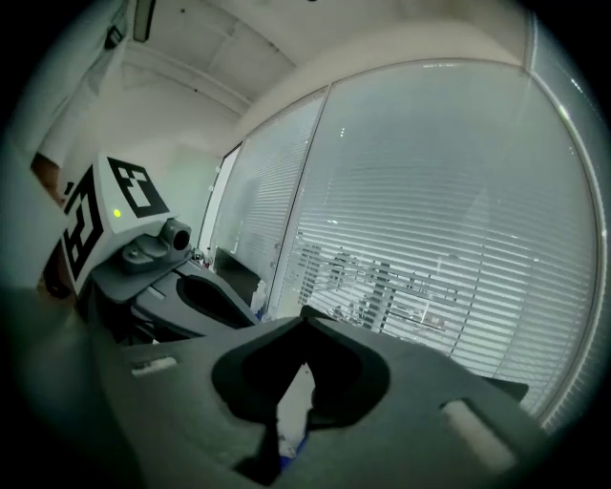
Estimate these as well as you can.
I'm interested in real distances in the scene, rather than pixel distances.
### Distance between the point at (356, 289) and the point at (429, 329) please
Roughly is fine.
226 millimetres

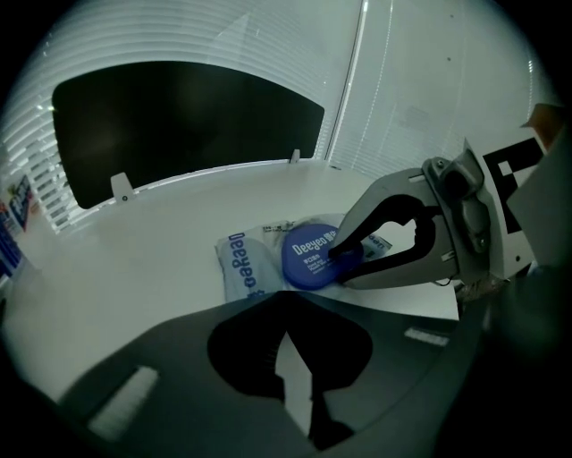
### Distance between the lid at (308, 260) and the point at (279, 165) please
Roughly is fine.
395 millimetres

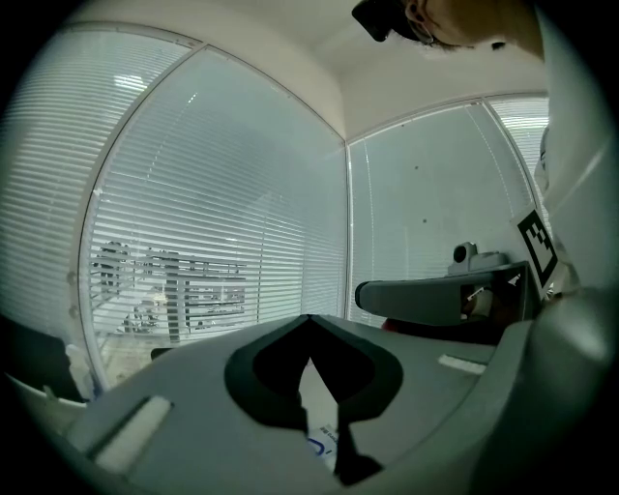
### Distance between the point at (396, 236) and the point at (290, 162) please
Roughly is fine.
688 millimetres

